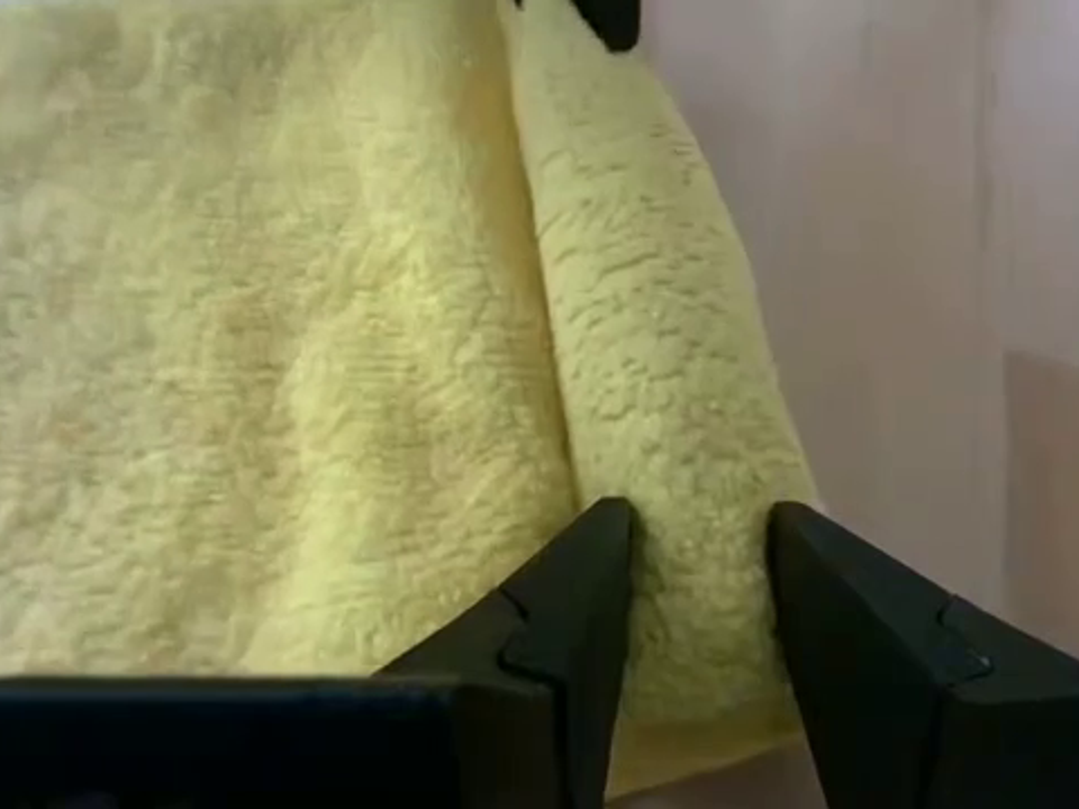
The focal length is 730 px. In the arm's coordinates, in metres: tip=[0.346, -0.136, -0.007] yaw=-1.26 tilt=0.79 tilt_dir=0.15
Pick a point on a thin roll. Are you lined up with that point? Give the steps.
Thin roll: at (641, 338)
Going straight down, the gripper lands at: (714, 538)
Offset right in the picture ≈ -0.013 m
Offset up in the picture ≈ 0.025 m
Picture right, in the arm's axes = (cos(yaw), sin(yaw)) = (cos(-1.26), sin(-1.26)) = (0.306, -0.952)
Picture up, in the arm's axes = (-sin(yaw), cos(yaw)) = (0.952, 0.306)
Move = offset right × picture right + offset up × picture up = -0.013 × (0.306, -0.952) + 0.025 × (0.952, 0.306) = (0.020, 0.020) m
Target = tip + move = (0.346, -0.136) + (0.020, 0.020) = (0.366, -0.116) m
Distance to move = √(0.020² + 0.020²) = 0.028 m
Lined up (within 0.02 m)? 0.028 ≥ 0.02, so no
